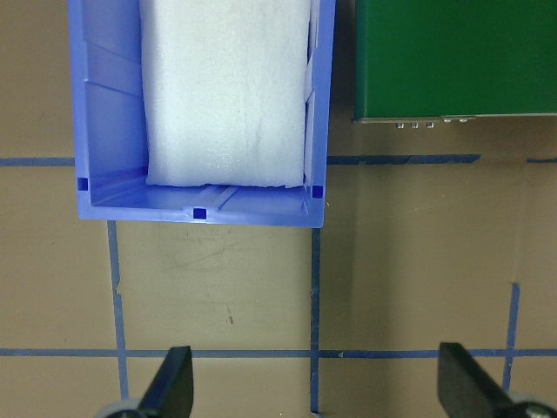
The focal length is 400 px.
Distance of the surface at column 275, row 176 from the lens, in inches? 17 in, roughly.
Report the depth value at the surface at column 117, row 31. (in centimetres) Somewhere near 36 cm.
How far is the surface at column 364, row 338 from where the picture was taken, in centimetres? Roughly 49 cm from the viewpoint.
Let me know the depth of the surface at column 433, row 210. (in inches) Somewhere near 18 in.
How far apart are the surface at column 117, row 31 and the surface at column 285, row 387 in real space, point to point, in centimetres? Looks like 44 cm.
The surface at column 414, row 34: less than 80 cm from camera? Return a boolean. True
